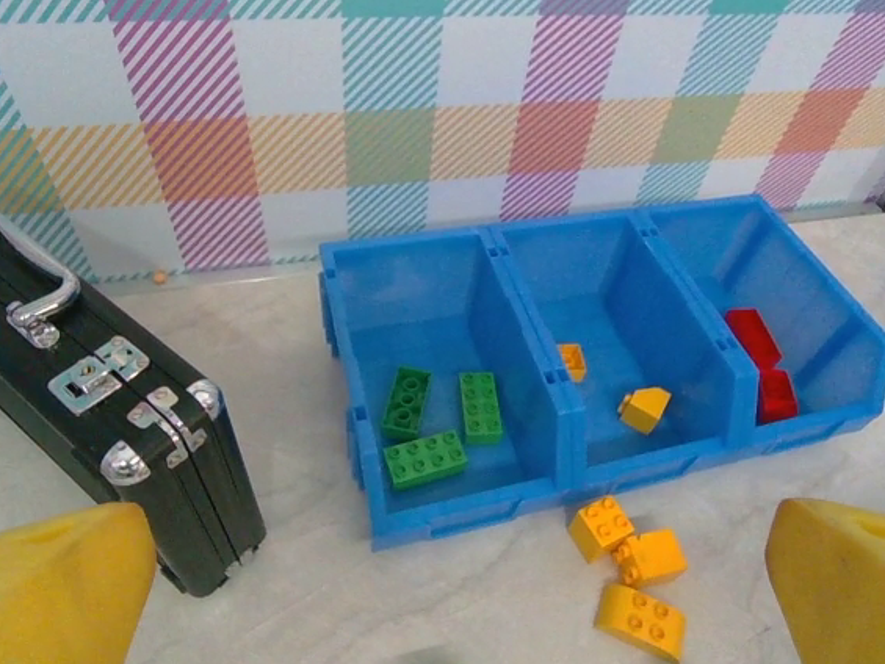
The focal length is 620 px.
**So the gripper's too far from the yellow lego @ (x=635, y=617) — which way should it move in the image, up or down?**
Down.

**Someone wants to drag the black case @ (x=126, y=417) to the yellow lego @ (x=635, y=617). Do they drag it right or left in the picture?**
Right.

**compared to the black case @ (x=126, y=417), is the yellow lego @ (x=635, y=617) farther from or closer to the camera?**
Farther.

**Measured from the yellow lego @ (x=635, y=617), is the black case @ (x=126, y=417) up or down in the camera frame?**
Up.

